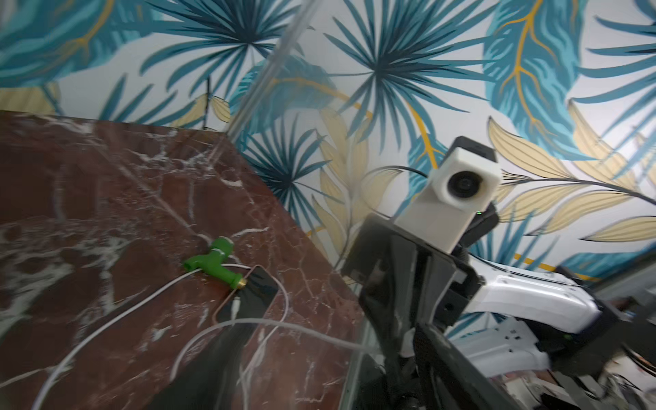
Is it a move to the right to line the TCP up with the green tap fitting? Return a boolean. false
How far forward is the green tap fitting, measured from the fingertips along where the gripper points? about 0.261 m
